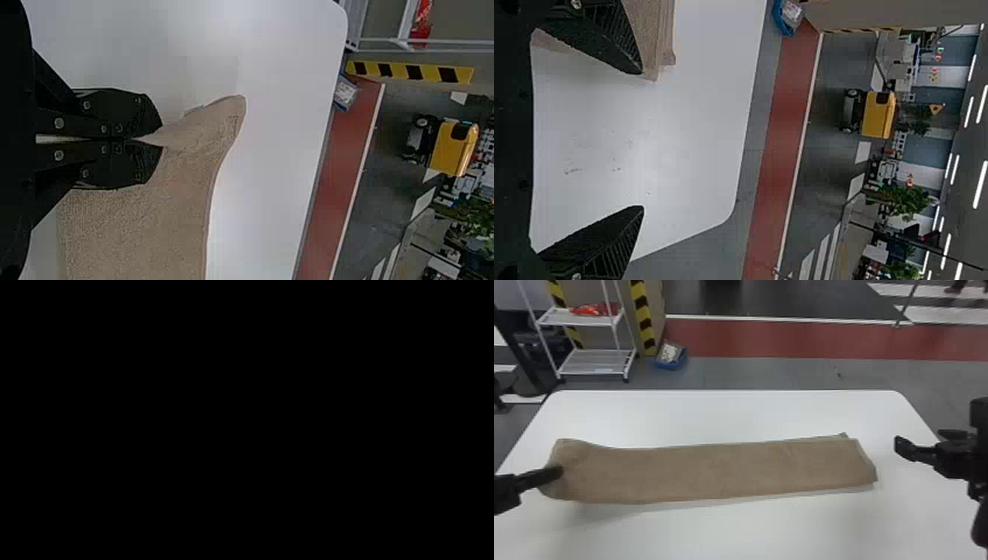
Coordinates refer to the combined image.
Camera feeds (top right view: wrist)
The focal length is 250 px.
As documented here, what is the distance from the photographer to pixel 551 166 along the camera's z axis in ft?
0.826

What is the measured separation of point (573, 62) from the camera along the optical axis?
251 millimetres

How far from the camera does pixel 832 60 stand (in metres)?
3.357

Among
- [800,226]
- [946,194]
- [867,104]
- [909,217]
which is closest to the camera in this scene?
[800,226]

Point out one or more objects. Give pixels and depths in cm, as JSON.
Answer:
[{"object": "towel", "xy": [654, 35], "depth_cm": 29.4}]

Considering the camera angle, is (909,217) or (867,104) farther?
(909,217)

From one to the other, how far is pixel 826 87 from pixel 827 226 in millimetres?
2785

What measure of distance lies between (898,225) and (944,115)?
6007 mm

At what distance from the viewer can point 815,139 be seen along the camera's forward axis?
3.343m

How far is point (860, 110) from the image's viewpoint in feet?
13.623

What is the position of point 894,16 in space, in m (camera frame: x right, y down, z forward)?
(1.266, -1.033, 2.123)

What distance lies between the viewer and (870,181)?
816.7 cm

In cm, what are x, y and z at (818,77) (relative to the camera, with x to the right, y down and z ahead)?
(89.3, -74.3, 306.1)

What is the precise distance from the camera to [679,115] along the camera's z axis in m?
0.374

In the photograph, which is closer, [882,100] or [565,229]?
[565,229]

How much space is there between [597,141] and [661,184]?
0.378ft

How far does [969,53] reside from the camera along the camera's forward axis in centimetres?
1012.2

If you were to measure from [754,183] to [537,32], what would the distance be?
2090 millimetres
